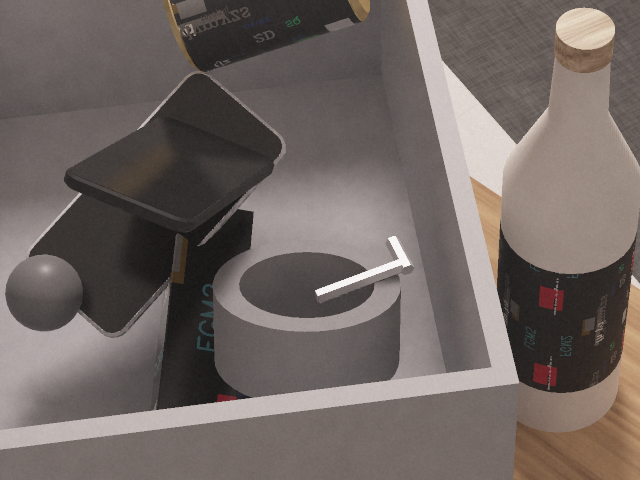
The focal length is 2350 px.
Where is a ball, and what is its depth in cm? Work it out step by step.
Location: (44, 293)
Edges: (17, 320), (70, 266)
Apparent span = √((70 - 17)² + (320 - 266)²) = 76 px
Actual span ≈ 4.4 cm
Depth = focal length × actual span / apparent span = 2350 × 4.4 / 76 = 136.1 cm
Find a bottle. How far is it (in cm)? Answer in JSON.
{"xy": [569, 238], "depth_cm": 126.0}
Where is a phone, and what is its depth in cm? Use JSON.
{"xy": [170, 174], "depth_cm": 130.5}
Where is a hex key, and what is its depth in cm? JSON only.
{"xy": [371, 274], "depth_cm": 131.5}
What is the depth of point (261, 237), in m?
1.50
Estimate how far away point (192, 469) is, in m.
1.23
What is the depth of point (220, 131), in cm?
140.4
